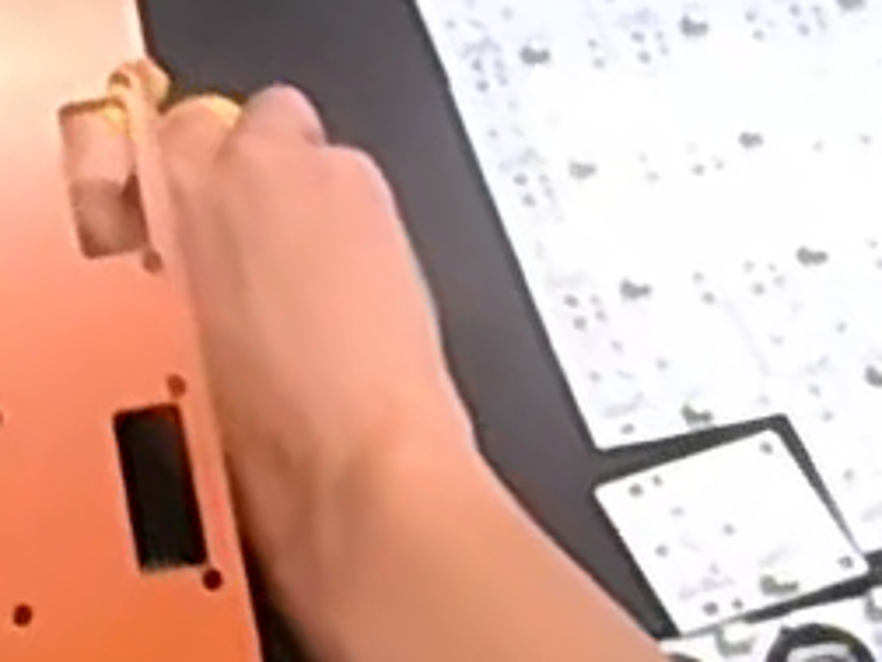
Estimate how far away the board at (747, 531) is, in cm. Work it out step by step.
Endpoints: (634, 567), (823, 491)
Real size ~ 4.7 cm
Size in the image = sqrt((823 - 634)**2 + (567 - 491)**2) = 204 px
Focal length ~ 2190 px
Depth = focal length * real size / size in the image = 2190 * 4.7 / 204 = 50.5 cm
